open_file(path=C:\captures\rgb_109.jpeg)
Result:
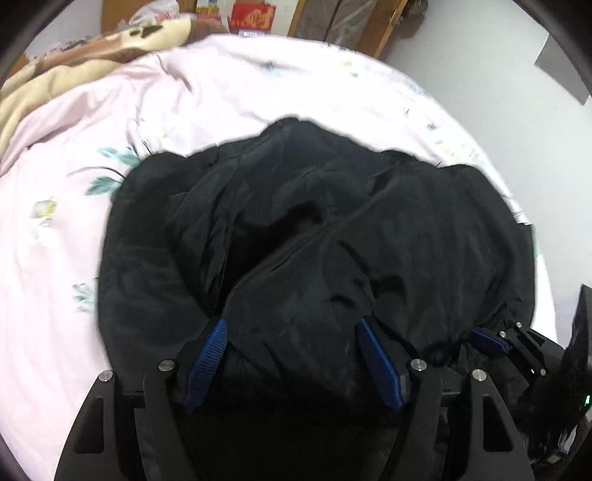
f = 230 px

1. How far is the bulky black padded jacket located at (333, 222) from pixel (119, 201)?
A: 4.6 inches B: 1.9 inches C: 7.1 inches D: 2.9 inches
C
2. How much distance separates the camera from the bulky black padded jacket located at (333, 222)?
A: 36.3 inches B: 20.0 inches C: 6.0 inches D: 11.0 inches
C
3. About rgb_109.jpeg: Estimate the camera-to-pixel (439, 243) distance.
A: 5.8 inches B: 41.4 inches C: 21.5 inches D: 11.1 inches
A
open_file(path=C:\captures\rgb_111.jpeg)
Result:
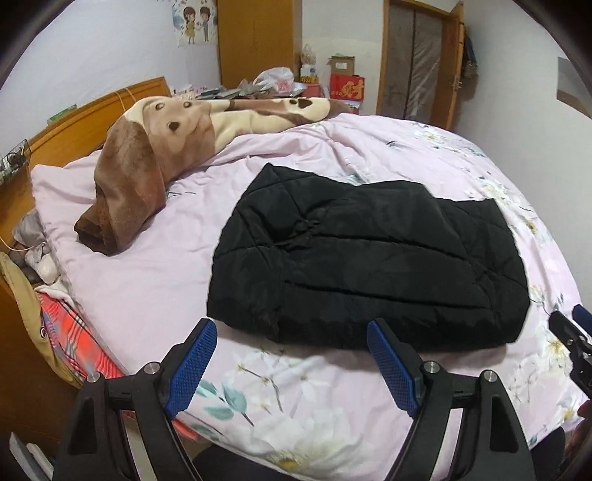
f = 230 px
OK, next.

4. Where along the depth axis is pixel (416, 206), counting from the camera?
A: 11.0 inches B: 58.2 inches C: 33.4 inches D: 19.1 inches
A
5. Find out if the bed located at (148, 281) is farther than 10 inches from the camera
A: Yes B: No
A
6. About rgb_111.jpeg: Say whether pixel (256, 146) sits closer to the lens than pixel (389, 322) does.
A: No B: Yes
A
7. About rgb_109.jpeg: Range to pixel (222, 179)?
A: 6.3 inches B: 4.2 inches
A
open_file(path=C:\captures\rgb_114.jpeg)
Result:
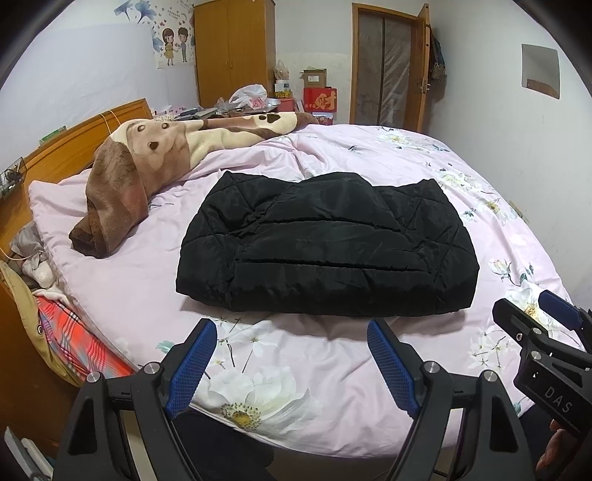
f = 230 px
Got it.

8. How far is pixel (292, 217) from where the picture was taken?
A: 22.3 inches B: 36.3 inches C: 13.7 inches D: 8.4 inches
C
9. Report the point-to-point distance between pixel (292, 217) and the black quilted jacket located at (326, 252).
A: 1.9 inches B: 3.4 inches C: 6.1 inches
B
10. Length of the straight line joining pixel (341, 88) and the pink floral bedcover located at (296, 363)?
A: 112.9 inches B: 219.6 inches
A
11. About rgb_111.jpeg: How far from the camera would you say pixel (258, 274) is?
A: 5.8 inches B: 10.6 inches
B
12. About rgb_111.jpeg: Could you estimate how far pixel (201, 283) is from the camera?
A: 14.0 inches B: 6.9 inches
A
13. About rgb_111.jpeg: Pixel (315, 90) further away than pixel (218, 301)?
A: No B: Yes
B
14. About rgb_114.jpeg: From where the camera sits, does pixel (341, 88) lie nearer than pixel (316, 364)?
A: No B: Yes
A
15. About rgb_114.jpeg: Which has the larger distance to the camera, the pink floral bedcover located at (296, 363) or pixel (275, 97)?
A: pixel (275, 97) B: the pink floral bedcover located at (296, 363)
A
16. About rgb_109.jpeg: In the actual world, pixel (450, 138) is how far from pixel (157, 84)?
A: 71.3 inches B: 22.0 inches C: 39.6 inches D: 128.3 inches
B
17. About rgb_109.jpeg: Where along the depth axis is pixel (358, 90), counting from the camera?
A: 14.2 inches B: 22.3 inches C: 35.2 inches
A
